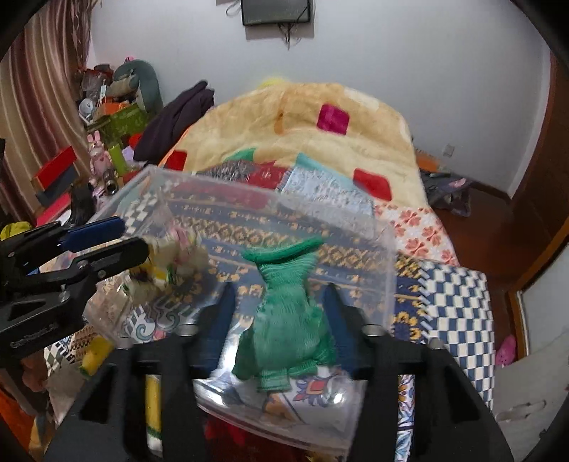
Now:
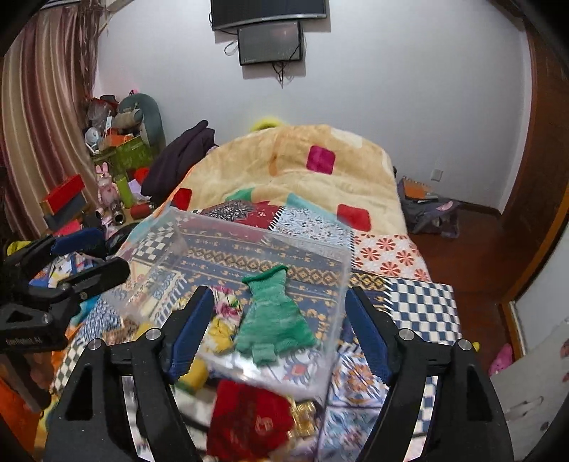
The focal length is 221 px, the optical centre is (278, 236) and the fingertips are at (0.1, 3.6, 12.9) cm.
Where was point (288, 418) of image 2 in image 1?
out of view
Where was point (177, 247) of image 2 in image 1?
[160, 216]
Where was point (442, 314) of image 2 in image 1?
[478, 309]
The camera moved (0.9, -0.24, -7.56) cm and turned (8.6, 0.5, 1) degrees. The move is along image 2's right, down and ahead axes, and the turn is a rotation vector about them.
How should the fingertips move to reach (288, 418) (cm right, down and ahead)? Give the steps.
Same point in image 1: out of view, so can't triangulate
Depth by eye ≈ 12.7 cm
Right of the camera ≈ 0.8 cm
Down from the camera ≈ 14.1 cm
From the fingertips = (right, down, depth) − fingertips = (0.8, 14.1, 12.7) − (0.1, 3.6, 12.9) = (0.7, 10.5, -0.2) cm
Would closing now pinch that exact spot? no
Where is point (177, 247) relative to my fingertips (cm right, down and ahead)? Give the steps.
Same point in image 1: (160, 216)
Lens distortion: too large to triangulate
Depth by eye ≈ 32.4 cm
Right of the camera ≈ -16.0 cm
Down from the camera ≈ 1.8 cm
From the fingertips = (right, down, depth) − fingertips = (-16.0, 1.8, 32.4) − (0.1, 3.6, 12.9) = (-16.1, -1.8, 19.5) cm
Would closing now pinch that exact spot? no
